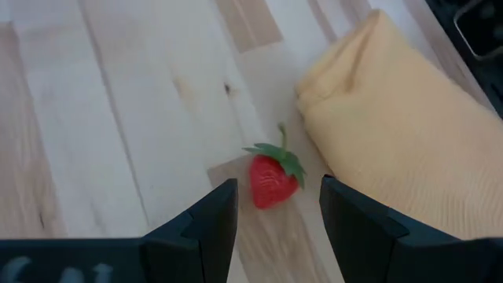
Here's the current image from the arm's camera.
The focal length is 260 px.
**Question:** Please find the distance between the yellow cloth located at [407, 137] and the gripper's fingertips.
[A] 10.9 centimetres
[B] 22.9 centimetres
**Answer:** A

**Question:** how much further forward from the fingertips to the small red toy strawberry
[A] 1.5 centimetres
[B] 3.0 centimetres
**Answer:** B

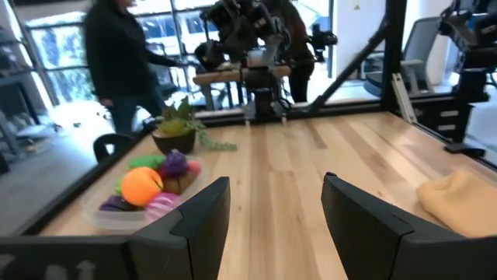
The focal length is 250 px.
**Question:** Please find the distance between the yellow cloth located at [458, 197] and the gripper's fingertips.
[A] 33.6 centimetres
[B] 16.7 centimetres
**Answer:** A

